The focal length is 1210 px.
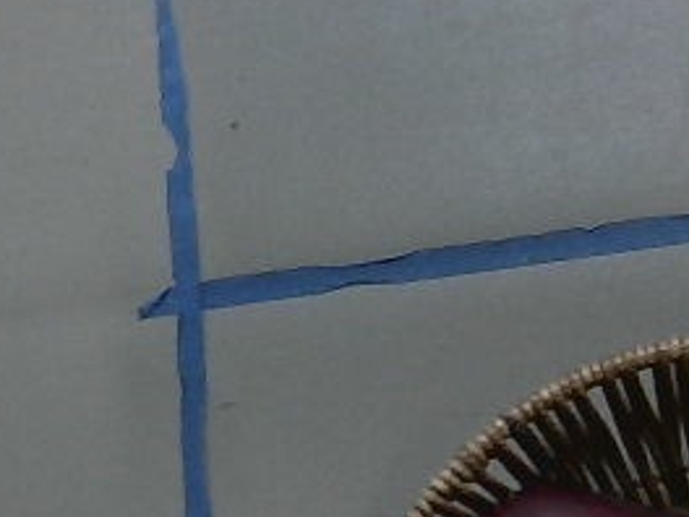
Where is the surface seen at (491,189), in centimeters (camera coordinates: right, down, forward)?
(4.8, -2.2, 39.4)

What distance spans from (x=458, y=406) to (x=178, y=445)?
0.304 ft

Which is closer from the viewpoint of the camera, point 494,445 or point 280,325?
point 494,445

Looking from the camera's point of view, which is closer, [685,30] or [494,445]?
[494,445]

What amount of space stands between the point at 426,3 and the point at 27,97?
0.468 ft

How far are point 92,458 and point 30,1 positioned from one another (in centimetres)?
16.5

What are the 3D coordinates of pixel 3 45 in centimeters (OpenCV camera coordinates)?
(-12.0, -7.4, 44.2)

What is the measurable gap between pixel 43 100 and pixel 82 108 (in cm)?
1.5

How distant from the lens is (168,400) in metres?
0.397

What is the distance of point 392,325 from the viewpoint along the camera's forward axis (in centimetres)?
38.9

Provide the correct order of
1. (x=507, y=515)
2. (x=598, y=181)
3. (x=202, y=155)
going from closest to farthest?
(x=507, y=515) < (x=598, y=181) < (x=202, y=155)

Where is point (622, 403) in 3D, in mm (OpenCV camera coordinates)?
(78, 41, 335)

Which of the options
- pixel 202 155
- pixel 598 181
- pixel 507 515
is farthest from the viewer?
pixel 202 155

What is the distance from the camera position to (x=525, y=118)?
0.398 meters

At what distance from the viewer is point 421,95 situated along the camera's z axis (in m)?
0.407

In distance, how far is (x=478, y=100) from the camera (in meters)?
0.403

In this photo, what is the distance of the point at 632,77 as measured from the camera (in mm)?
395

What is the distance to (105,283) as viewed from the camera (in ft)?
1.352

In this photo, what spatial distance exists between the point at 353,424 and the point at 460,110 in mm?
109

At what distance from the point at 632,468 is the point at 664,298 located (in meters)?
0.058

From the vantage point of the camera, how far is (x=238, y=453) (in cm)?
38.8

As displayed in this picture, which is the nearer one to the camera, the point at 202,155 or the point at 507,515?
the point at 507,515

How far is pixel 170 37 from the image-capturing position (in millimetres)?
430
